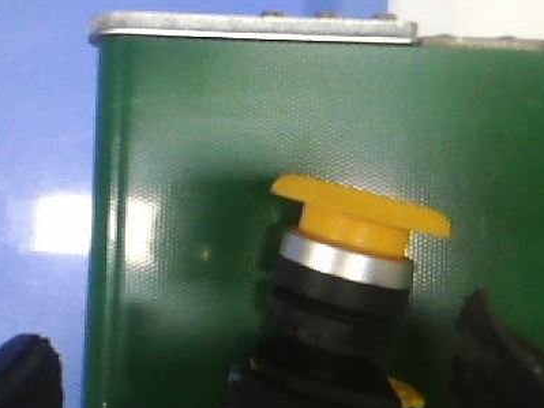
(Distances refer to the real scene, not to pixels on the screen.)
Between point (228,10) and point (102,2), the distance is 0.04 m.
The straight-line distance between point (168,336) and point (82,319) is 0.07 m.
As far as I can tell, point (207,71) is 0.17 m from the camera.
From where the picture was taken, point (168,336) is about 0.17 m away.
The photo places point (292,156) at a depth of 0.17 m.
